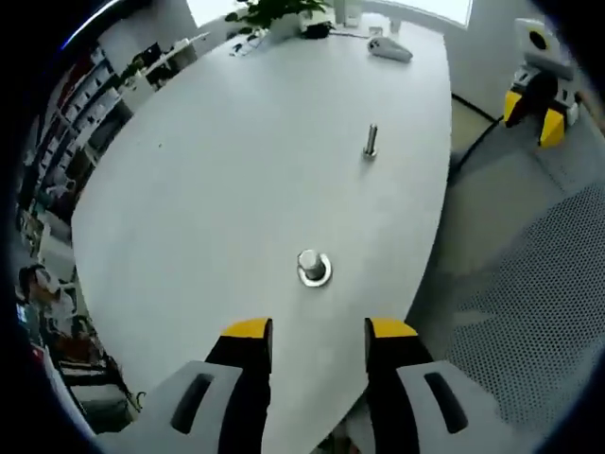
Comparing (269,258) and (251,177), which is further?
(251,177)

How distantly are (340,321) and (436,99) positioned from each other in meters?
0.497

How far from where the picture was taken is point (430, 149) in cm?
27.8

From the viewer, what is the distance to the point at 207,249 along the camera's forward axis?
0.828ft

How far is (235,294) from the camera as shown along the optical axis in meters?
0.228

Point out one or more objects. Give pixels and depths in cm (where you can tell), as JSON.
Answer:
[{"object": "grey mesh chair", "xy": [539, 303]}, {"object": "short silver stud", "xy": [310, 261], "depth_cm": 17.0}, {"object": "white table", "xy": [236, 189], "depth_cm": 28.0}]

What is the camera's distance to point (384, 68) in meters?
0.387

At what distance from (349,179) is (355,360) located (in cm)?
23.3

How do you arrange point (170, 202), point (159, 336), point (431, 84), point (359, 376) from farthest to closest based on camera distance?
point (431, 84)
point (170, 202)
point (159, 336)
point (359, 376)

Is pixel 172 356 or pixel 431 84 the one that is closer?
pixel 172 356

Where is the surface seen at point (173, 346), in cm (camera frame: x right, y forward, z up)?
(-20.9, 20.5, -17.1)

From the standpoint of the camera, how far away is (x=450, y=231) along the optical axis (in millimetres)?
238

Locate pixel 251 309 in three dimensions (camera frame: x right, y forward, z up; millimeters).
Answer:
(-76, 221, -95)

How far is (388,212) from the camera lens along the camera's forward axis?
248mm

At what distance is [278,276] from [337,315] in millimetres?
83

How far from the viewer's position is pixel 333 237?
0.243 m

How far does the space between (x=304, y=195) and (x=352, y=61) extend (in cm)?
47.3

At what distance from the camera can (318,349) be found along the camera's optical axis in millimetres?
200
